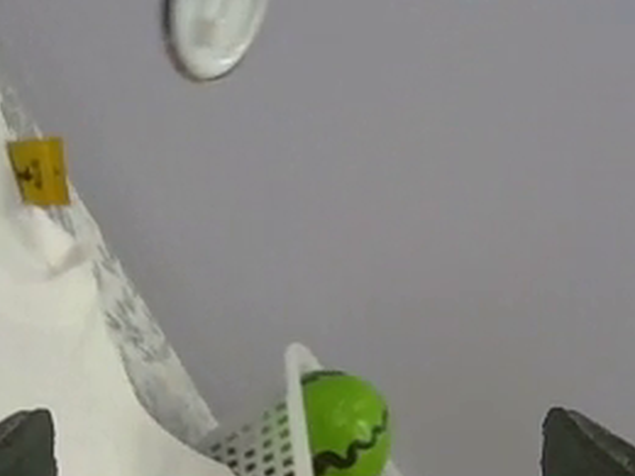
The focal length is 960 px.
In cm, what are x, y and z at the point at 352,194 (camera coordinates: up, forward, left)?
(3.0, 68.8, -2.5)

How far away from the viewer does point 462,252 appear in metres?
0.706

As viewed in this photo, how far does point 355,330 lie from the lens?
2.397 feet

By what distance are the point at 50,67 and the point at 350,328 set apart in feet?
0.938

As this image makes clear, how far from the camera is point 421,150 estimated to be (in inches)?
26.58

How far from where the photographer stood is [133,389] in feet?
2.013

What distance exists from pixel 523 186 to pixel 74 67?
1.051 ft

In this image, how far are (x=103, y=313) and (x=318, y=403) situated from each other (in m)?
0.154

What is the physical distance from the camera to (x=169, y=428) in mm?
643

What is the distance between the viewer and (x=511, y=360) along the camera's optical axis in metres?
0.742

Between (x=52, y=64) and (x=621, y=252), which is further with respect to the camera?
(x=621, y=252)

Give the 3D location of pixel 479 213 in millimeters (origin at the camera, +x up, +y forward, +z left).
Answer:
(17, 694, -116)

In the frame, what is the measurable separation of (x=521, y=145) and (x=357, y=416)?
0.748ft

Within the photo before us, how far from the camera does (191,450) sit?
584mm

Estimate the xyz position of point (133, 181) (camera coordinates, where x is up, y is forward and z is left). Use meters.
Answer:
(0.039, 0.681, 0.130)

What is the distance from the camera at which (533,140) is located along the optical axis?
672 mm

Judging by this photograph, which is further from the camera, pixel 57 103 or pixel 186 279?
pixel 186 279

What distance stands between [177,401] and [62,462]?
0.607 feet

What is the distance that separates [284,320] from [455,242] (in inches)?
5.54

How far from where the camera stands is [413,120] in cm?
66.7
